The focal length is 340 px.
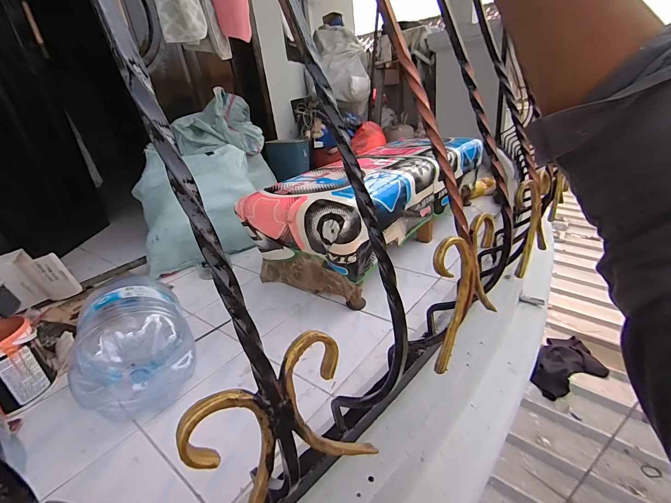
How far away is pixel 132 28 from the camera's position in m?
1.64

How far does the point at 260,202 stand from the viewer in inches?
41.41

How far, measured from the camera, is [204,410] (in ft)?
0.63

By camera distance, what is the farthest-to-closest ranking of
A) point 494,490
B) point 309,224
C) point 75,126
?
point 75,126 > point 494,490 > point 309,224

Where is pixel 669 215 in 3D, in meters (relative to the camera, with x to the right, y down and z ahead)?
(0.196, -0.021, 0.197)

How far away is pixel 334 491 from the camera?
0.47 metres

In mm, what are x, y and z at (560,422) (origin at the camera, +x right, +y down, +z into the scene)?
(1152, 878, 1718)

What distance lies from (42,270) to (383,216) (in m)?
1.17

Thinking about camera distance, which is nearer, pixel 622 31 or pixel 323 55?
pixel 622 31

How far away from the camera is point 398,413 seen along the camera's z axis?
56.8 centimetres

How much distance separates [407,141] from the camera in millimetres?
1712

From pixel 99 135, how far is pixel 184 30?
1457 millimetres

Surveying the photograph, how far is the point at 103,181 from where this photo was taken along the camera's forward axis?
205.7 centimetres

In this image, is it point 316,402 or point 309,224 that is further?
point 309,224

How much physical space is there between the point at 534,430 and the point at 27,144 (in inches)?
109.70

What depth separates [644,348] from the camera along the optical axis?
0.665ft

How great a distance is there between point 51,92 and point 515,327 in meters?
2.35

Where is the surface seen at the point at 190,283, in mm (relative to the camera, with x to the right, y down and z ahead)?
(-570, 126, 1318)

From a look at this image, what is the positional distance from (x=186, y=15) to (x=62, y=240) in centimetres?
130.5

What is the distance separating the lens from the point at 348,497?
461 millimetres

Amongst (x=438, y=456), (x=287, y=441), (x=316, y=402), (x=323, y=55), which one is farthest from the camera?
(x=323, y=55)

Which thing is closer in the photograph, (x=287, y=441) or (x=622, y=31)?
(x=622, y=31)

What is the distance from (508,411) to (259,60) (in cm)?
220.9
